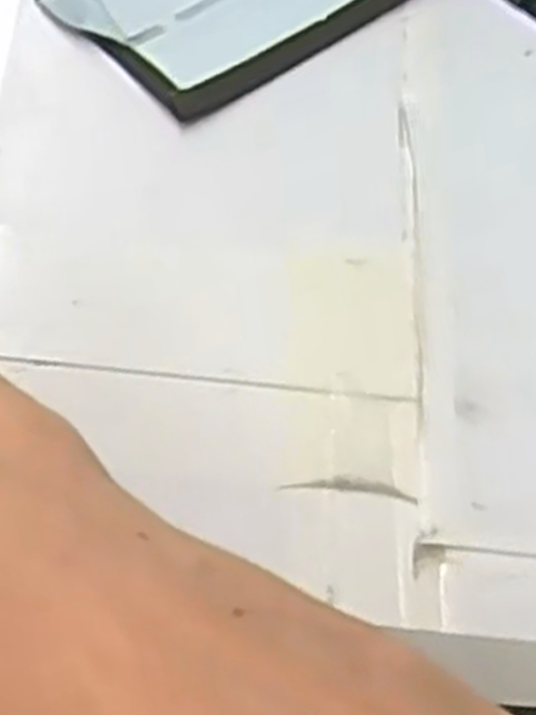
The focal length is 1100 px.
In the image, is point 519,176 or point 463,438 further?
point 519,176

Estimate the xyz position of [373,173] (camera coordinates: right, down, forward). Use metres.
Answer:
(0.029, -0.052, 0.325)

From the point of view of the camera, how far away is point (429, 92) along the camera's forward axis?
0.34 metres

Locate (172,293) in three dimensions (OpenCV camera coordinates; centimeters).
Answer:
(-2.6, -1.7, 29.5)

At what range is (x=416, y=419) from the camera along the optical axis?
0.948 ft

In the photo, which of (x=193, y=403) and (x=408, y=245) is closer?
(x=193, y=403)

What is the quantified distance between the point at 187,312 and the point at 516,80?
5.16 inches

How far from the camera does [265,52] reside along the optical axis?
0.34 metres

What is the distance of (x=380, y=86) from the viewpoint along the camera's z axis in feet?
1.12

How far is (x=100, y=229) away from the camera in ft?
0.99

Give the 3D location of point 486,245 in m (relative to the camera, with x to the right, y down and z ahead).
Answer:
(0.060, -0.031, 0.319)

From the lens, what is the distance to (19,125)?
1.033ft

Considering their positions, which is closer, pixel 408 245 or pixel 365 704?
pixel 365 704

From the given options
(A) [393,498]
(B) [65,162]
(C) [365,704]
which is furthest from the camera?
(B) [65,162]

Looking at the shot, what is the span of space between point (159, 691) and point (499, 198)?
0.676 ft

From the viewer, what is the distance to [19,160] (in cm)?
30.9

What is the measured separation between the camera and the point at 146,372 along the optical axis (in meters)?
0.28

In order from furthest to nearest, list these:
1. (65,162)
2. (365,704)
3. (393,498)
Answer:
(65,162)
(393,498)
(365,704)

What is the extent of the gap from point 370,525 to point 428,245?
86 millimetres

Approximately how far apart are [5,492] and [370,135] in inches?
7.64

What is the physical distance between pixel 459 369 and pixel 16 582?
0.16 meters

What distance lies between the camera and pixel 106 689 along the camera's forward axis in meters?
0.16

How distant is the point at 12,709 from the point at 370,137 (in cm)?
22.0
